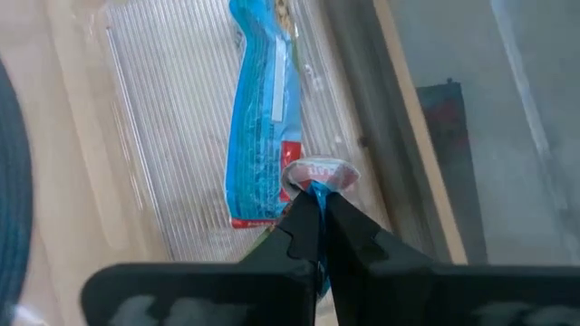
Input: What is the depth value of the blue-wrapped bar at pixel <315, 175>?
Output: Approximately 10.2 cm
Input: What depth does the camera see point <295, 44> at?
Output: Approximately 15.7 cm
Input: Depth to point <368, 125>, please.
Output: Approximately 15.9 cm
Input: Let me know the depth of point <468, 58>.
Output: Approximately 16.8 cm
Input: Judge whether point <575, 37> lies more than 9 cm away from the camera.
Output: Yes
